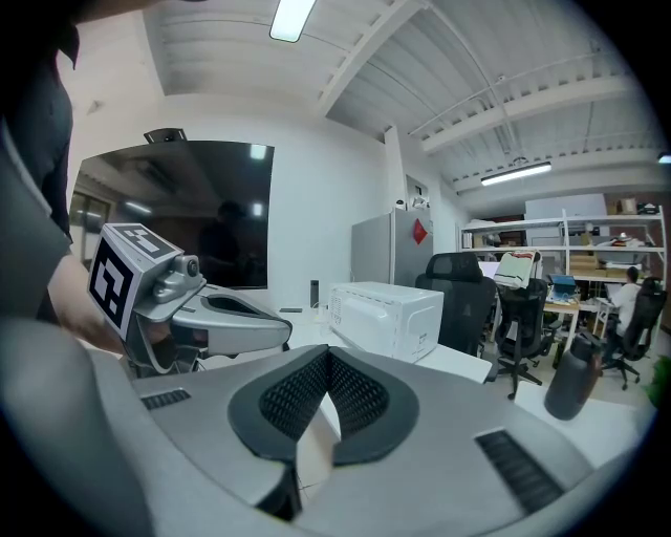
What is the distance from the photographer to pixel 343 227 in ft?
4.862

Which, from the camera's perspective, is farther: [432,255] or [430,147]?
[430,147]

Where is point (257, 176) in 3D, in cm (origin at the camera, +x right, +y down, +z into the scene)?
(-35.5, -42.0, 64.8)

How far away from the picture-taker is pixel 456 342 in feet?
2.523

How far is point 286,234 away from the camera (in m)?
1.253

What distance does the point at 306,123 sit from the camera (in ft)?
4.176

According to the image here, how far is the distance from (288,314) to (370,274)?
2.305ft

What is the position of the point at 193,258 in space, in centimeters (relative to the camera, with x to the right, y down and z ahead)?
(-14.4, -0.7, 13.3)

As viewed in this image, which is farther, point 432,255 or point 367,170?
point 367,170

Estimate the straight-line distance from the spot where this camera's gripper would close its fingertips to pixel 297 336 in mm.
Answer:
740

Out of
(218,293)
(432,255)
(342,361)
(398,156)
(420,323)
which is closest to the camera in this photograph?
(342,361)

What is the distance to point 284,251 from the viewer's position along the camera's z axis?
1249mm

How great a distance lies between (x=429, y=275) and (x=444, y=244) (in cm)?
197.9

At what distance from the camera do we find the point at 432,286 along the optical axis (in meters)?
0.975

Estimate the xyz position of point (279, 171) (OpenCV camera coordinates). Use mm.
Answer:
(-456, -805, 1198)

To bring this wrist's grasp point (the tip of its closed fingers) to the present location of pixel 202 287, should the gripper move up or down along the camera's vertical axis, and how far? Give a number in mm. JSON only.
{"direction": "up", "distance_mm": 28}

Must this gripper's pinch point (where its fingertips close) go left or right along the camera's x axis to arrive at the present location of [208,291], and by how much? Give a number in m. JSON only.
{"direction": "left", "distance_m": 0.130}

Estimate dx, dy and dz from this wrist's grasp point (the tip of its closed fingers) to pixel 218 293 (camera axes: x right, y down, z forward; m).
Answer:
(-0.120, -0.023, 0.046)

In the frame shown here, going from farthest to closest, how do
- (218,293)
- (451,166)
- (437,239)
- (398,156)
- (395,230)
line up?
1. (451,166)
2. (437,239)
3. (398,156)
4. (395,230)
5. (218,293)

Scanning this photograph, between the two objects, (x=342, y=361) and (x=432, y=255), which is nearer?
(x=342, y=361)

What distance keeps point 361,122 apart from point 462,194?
291.3 centimetres

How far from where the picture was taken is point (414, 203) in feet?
5.405

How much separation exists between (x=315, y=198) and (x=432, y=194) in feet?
5.357

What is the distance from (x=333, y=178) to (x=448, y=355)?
1.586m

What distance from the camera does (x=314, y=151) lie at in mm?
1323

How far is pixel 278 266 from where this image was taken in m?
1.229

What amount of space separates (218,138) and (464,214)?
4529 millimetres
